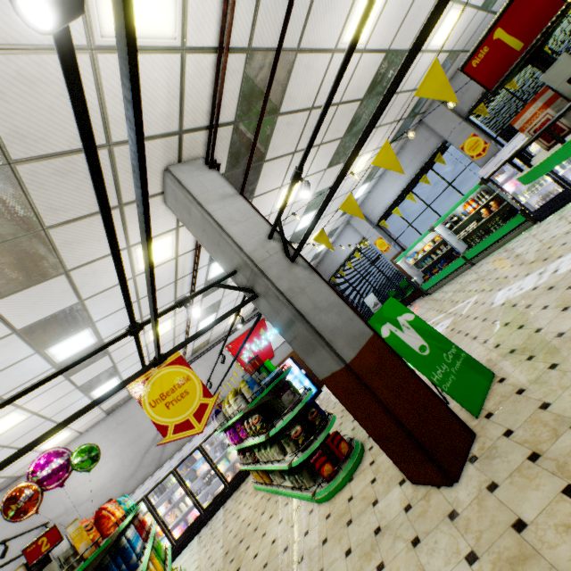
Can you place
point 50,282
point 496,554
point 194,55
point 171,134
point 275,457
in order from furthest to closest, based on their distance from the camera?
point 275,457
point 50,282
point 171,134
point 194,55
point 496,554

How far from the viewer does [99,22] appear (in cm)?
230

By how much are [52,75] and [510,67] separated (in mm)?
3209

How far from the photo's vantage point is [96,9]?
224 centimetres

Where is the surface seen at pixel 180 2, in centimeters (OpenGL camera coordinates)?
(-95, 256, -258)

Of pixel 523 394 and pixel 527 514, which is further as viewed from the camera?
pixel 523 394

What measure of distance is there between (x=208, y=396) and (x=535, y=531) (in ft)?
9.09

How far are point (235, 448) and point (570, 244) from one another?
852 cm

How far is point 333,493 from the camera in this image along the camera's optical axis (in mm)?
4527

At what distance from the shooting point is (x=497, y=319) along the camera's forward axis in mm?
5250

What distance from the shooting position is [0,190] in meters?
2.71

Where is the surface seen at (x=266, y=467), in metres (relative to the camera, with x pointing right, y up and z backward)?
(-0.40, -3.80, -5.97)

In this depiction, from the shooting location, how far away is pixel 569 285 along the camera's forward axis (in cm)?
432

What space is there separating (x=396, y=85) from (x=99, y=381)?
901cm

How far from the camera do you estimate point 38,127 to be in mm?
2543

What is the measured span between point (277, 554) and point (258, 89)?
271 inches

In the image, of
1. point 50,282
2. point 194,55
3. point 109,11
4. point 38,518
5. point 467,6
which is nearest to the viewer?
point 109,11

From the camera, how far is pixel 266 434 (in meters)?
5.03

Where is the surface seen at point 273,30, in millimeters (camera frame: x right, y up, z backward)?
(-145, 3072, -3443)

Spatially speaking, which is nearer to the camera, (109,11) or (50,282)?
(109,11)

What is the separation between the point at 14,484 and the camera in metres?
8.89

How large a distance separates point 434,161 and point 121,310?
10953 millimetres

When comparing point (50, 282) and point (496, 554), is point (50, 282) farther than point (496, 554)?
Yes
